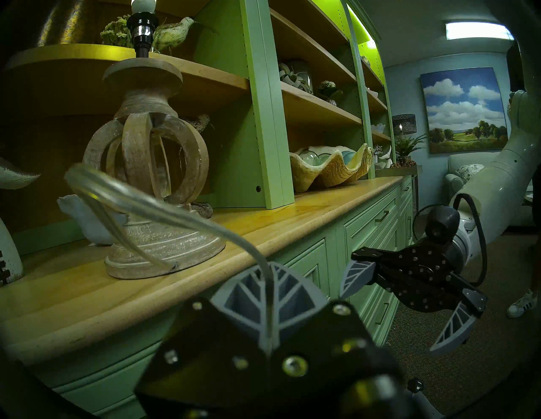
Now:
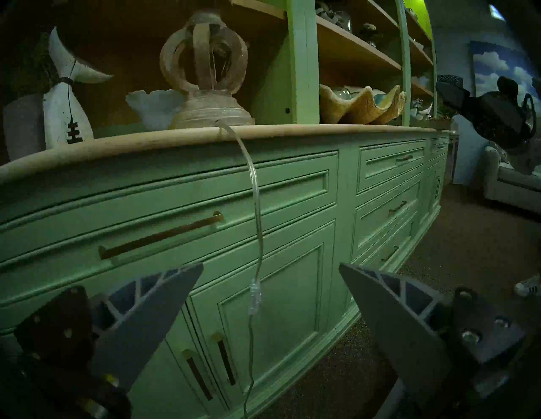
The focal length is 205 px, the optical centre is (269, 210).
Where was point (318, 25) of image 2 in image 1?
[283, 92]
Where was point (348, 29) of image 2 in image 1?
[310, 89]
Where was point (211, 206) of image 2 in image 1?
hidden
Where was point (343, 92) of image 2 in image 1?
[311, 156]
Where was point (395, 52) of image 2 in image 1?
[354, 105]
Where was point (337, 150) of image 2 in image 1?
[323, 238]
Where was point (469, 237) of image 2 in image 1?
hidden
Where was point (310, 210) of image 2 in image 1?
hidden
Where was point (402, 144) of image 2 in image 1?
[378, 204]
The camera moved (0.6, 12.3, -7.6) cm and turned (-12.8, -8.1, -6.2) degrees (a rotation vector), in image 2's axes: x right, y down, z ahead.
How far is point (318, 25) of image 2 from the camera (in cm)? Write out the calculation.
Same point in image 1: (283, 92)
Lens distortion: too large to triangulate
Depth ≈ 55.8 cm
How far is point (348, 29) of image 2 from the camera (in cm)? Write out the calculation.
Same point in image 1: (310, 89)
Lens distortion: too large to triangulate
Depth ≈ 72.9 cm
